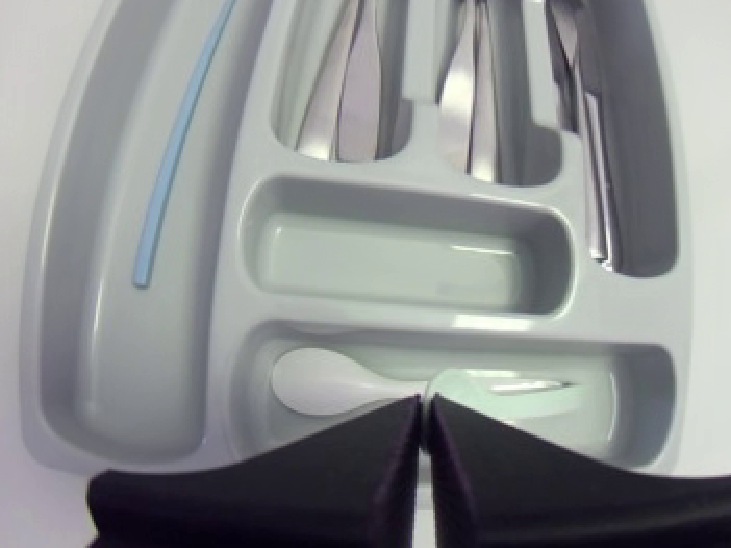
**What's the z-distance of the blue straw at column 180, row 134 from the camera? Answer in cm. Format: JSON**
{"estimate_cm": 21.1}

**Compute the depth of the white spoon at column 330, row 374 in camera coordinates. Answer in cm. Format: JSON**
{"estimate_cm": 19.0}

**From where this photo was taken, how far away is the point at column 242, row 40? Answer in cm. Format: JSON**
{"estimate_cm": 22.7}

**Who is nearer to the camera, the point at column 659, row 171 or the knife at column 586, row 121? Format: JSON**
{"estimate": "point at column 659, row 171"}

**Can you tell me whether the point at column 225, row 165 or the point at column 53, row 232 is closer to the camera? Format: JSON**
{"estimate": "point at column 53, row 232"}

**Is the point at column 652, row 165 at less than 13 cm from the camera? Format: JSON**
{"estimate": false}

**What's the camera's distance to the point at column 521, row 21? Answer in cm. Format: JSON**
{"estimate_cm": 22.6}

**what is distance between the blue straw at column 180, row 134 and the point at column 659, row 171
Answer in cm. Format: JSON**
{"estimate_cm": 23.5}

